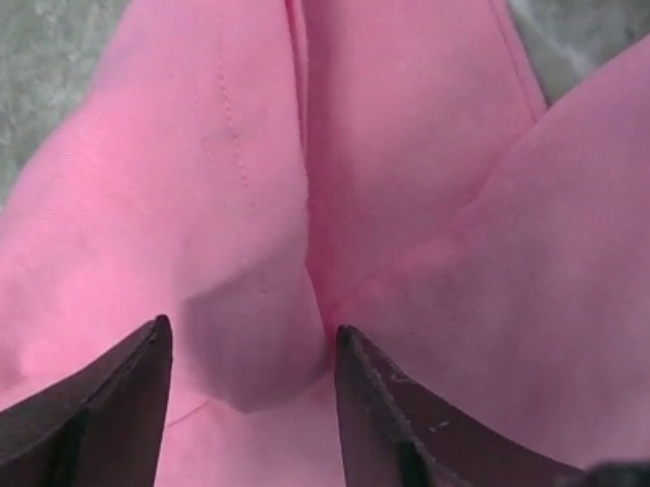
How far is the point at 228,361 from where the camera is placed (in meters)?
0.154

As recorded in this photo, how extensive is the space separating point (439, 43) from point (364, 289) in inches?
2.27

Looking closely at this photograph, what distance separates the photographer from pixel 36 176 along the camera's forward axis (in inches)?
5.93

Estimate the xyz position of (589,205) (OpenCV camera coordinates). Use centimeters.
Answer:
(5.4, -0.8, 13.5)

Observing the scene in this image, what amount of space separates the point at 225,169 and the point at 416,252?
4.8cm

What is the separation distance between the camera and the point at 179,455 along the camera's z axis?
6.78 inches

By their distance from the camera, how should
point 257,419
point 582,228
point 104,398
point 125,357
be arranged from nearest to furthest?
point 104,398 → point 125,357 → point 582,228 → point 257,419

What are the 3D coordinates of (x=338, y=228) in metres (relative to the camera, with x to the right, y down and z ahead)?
(0.003, -0.004, 0.151)

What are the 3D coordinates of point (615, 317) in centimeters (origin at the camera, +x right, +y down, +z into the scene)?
(6.1, 1.6, 13.9)

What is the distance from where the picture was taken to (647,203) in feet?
0.436

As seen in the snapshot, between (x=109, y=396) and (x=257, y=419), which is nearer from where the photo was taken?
(x=109, y=396)

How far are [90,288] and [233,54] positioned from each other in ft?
0.231

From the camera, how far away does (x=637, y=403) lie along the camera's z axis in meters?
0.141

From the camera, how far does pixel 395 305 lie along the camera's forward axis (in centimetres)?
14.9

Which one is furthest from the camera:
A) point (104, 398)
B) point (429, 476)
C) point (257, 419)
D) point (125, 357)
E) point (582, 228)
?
point (257, 419)

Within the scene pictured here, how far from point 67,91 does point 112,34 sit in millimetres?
20

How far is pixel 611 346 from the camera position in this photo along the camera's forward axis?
14.0 cm

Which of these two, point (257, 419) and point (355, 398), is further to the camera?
point (257, 419)

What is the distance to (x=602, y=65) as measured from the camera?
13.6 cm

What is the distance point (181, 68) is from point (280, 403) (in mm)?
84

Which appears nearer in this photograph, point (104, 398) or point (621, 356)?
point (104, 398)

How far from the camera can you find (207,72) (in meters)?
0.139

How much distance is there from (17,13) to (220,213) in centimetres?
8.3
